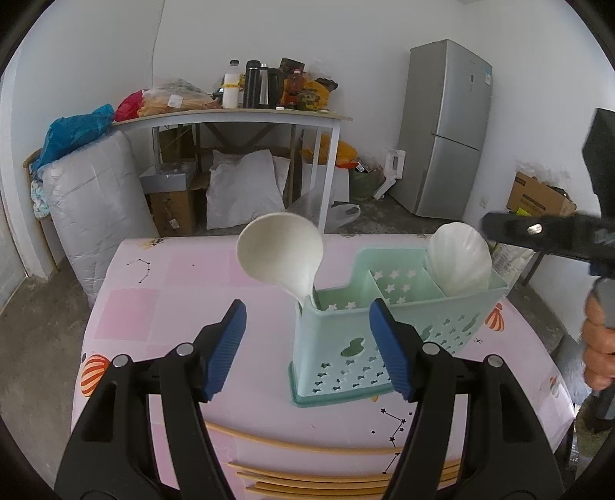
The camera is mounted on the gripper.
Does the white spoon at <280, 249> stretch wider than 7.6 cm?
No
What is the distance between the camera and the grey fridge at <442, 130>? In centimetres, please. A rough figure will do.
144 cm
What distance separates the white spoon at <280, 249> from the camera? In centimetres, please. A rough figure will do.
15 cm
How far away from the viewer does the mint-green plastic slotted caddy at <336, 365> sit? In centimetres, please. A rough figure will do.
15 cm
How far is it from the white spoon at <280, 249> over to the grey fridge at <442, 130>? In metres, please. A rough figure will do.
1.88 m
